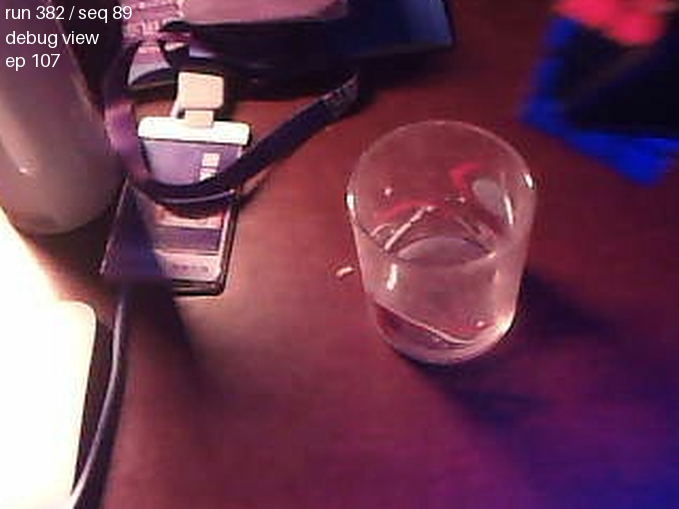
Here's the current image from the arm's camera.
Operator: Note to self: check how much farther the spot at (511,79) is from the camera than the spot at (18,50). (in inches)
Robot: 5.2 in
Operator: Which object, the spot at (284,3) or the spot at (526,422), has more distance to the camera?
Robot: The spot at (284,3)
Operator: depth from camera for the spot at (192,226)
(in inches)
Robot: 20.3 in
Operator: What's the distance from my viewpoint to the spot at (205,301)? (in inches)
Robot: 19.5 in
